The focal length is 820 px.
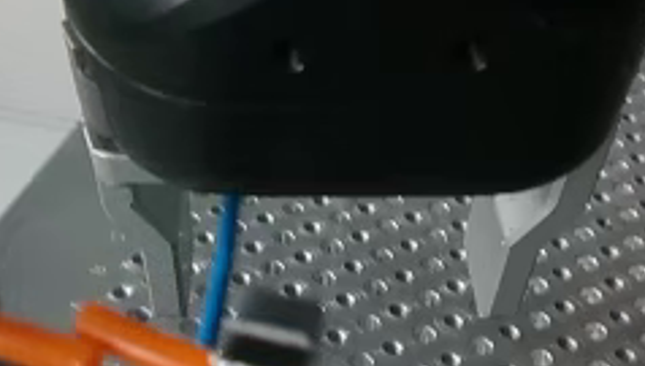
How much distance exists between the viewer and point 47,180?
1.136 ft

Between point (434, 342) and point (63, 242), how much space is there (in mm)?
146

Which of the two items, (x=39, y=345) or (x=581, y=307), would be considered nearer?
(x=39, y=345)

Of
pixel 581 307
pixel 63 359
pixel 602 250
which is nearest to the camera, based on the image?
pixel 63 359

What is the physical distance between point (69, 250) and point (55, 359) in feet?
0.88

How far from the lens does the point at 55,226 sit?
0.32m

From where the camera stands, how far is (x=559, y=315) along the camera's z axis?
31.0 cm

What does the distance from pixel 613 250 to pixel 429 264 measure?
0.261 feet

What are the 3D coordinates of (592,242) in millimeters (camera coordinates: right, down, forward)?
(112, 25, 350)

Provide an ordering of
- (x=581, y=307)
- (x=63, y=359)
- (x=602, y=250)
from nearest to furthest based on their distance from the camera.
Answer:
(x=63, y=359) < (x=581, y=307) < (x=602, y=250)

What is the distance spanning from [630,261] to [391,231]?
96mm

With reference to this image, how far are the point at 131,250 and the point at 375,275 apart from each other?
95 mm

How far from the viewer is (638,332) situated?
307mm

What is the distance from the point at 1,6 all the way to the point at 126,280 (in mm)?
1352

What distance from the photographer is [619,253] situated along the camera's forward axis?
0.35 metres

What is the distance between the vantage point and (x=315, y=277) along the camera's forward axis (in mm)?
316

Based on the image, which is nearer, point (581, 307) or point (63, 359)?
point (63, 359)

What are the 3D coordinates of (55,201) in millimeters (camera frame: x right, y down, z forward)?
(-110, 8, 335)

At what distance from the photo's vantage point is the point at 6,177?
1.50 m

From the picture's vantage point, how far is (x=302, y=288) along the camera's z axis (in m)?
0.31

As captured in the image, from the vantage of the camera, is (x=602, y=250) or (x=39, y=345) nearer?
(x=39, y=345)

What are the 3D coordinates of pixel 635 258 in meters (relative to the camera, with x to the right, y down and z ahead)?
(0.127, 0.031, 0.344)

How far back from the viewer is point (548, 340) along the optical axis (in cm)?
29.8
